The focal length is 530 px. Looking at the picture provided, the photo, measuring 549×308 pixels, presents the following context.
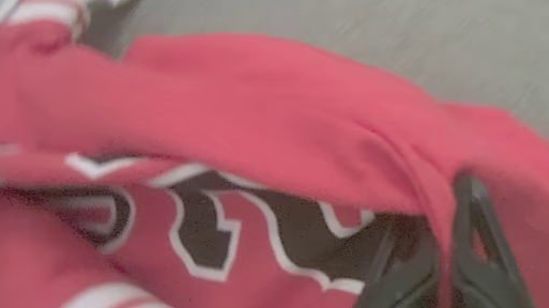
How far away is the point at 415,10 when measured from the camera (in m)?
0.249

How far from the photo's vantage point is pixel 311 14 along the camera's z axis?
25.8 centimetres

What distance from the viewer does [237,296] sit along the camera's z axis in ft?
0.494

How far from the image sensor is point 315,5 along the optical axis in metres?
0.261

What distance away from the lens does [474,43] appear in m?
0.229

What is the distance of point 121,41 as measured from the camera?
0.269 meters

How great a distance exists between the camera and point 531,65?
215 mm
